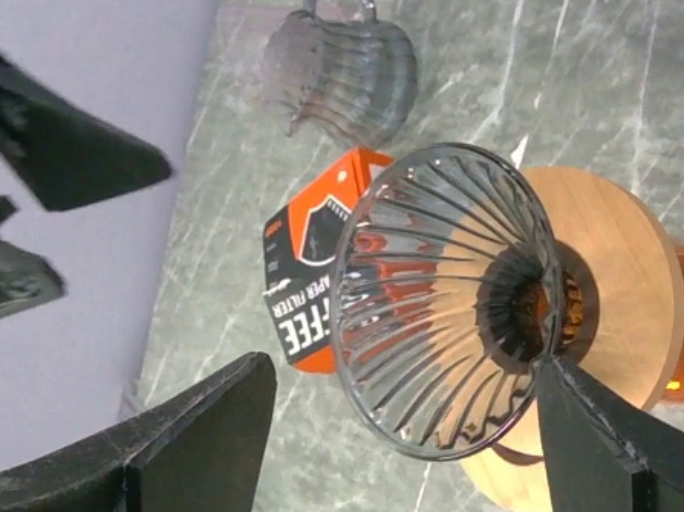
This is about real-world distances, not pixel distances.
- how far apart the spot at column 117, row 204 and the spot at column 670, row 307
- 738 millimetres
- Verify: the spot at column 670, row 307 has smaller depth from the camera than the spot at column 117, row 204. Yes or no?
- yes
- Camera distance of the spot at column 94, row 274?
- 855 millimetres
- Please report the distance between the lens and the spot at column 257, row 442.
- 140 millimetres
